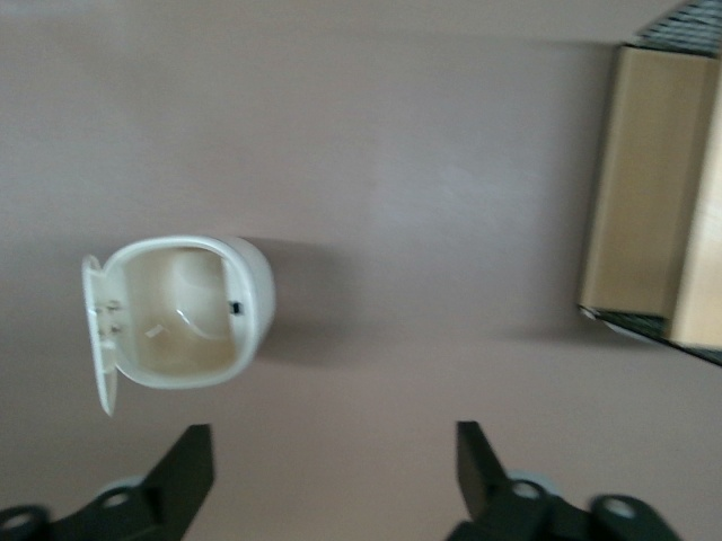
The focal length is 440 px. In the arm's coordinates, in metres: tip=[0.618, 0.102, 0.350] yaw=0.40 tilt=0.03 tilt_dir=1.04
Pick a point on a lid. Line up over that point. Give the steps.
Lid: pixel (99, 334)
Going straight down, the gripper lands at: (352, 283)
Gap right in the image ≈ -0.212 m
Gap up in the image ≈ -0.019 m
Image right, in the arm's axes = (cos(yaw), sin(yaw)) = (cos(0.40), sin(0.40)) = (0.921, 0.389)
Image up, in the arm's axes = (-sin(yaw), cos(yaw)) = (-0.389, 0.921)
Move = gap right × image right + gap up × image up = -0.212 × (0.921, 0.389) + (-0.019) × (-0.389, 0.921) = (-0.188, -0.100) m
New position = tip + move = (0.618, 0.102) + (-0.188, -0.100) = (0.430, 0.002) m
Length of the move = √((-0.188)² + (-0.100)²) = 0.213 m
Lined up to begin with (within 0.02 m)? 0.213 ≥ 0.02, so no
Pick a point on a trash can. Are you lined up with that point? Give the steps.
Trash can: pixel (181, 310)
Going straight down, the gripper lands at: (352, 283)
Gap right in the image ≈ -0.183 m
Gap up in the image ≈ -0.018 m
Image right, in the arm's axes = (cos(yaw), sin(yaw)) = (cos(0.40), sin(0.40)) = (0.921, 0.389)
Image up, in the arm's axes = (-sin(yaw), cos(yaw)) = (-0.389, 0.921)
Move = gap right × image right + gap up × image up = -0.183 × (0.921, 0.389) + (-0.018) × (-0.389, 0.921) = (-0.162, -0.088) m
New position = tip + move = (0.618, 0.102) + (-0.162, -0.088) = (0.456, 0.014) m
Length of the move = √((-0.162)² + (-0.088)²) = 0.184 m
Lined up (within 0.02 m)? 0.184 ≥ 0.02, so no
